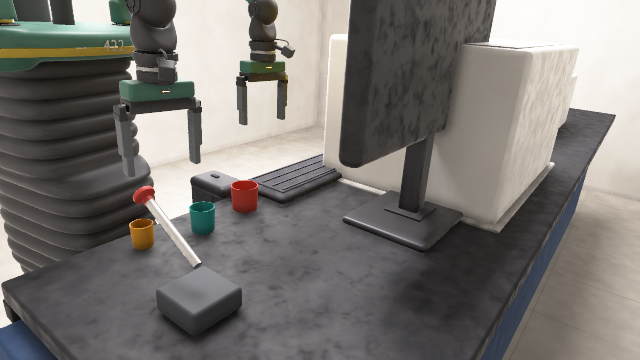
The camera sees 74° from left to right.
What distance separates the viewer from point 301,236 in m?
1.133

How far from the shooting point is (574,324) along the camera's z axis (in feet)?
7.101

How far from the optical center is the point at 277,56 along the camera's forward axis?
488.5 centimetres

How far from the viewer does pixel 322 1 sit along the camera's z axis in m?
5.259

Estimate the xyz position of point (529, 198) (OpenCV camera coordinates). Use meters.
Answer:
(0.731, 0.065, 1.472)

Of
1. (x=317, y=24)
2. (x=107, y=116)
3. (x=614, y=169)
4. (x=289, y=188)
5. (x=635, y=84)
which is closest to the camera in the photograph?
(x=107, y=116)

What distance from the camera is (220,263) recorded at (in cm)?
99.1

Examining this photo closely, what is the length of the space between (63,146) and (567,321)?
7.792 feet

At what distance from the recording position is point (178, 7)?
374.4 cm

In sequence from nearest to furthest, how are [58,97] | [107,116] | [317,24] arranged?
[58,97] → [107,116] → [317,24]

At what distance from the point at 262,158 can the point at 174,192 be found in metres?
1.141

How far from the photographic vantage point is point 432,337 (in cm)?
79.7

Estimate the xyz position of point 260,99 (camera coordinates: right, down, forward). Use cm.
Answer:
(-68.4, -92.6, 484.9)

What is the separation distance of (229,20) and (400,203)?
3587 millimetres

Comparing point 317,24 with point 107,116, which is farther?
point 317,24

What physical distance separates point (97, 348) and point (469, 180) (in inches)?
39.86

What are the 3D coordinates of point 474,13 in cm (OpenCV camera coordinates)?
(43.5, -46.8, 118.6)

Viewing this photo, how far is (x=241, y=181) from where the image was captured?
1.283m

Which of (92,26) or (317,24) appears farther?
(317,24)

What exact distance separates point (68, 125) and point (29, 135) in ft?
0.281

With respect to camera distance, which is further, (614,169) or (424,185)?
(614,169)

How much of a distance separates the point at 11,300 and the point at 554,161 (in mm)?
2008

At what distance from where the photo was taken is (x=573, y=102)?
3.908 meters
